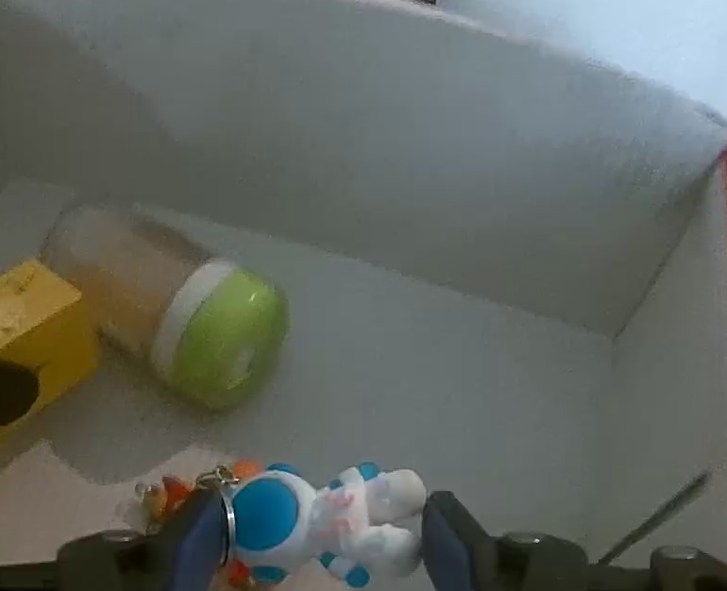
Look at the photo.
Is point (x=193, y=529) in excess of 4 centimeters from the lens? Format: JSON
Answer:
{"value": true}
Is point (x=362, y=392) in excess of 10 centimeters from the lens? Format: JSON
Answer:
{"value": true}
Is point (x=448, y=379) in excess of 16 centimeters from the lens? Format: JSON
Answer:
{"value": true}
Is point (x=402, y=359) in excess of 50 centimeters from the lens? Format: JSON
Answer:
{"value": false}
